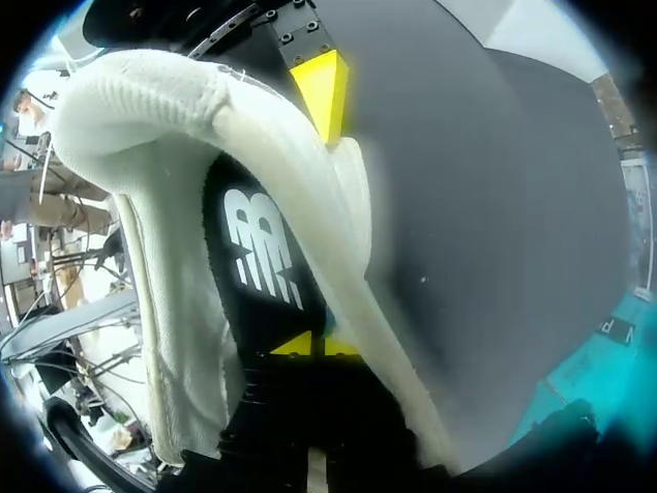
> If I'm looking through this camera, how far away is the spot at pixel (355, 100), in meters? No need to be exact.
0.11 meters
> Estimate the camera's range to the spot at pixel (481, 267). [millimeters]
112 millimeters
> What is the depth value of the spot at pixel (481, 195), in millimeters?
108 millimeters
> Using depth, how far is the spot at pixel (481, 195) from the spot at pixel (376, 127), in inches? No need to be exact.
3 inches
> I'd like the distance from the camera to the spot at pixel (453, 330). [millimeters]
119 millimeters
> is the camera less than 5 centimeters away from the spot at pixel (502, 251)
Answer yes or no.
No
